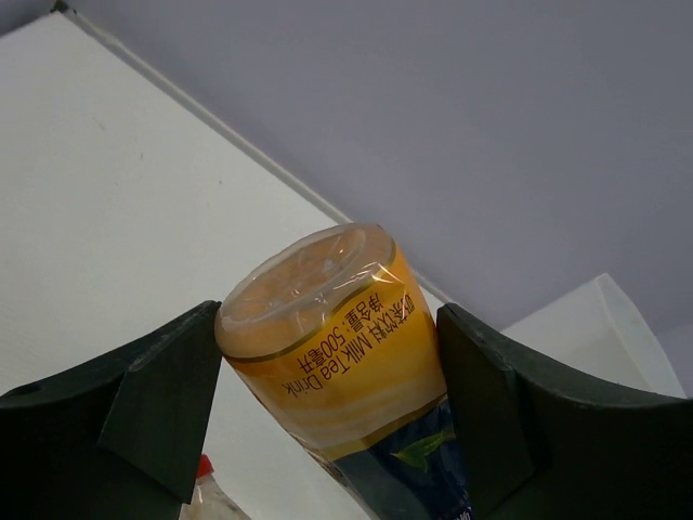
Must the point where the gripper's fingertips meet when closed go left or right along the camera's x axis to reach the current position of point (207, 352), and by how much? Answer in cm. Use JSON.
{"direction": "left", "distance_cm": 3.7}

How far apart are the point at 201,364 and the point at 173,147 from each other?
51.1cm

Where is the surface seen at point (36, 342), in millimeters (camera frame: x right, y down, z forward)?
(-257, 63, 344)

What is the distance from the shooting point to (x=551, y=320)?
0.600 metres

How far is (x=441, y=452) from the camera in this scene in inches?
5.22

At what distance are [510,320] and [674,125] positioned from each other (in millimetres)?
469

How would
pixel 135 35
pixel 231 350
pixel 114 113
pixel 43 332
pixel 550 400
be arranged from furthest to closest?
pixel 135 35
pixel 114 113
pixel 43 332
pixel 231 350
pixel 550 400

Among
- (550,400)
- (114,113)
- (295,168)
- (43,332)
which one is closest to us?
(550,400)

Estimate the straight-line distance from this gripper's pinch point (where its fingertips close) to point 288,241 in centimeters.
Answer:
48.0

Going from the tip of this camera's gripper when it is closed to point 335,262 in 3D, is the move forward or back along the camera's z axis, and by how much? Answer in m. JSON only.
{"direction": "back", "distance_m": 0.019}

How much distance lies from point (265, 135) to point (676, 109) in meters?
0.589

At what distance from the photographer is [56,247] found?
0.392m

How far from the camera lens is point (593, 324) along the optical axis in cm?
54.1

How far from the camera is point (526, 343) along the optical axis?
24.25 inches

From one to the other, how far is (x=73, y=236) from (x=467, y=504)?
1.382 feet

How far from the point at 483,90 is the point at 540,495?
23.81 inches

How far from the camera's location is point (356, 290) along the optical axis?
115 mm

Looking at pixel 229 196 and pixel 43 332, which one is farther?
pixel 229 196

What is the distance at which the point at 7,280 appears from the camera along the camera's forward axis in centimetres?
35.1

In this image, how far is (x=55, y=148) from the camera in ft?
1.445

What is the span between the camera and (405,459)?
0.423ft

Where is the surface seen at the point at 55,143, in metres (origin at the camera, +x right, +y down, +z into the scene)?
(-0.312, -0.130, 0.444)

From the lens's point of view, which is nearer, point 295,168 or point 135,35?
point 135,35

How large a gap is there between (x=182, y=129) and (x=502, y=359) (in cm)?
60.1

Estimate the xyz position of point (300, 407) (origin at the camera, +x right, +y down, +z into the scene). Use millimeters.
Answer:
(-14, 39, 117)

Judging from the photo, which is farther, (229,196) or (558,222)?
(558,222)

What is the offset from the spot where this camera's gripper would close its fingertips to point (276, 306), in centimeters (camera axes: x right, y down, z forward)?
(-1.5, -0.5, -2.7)
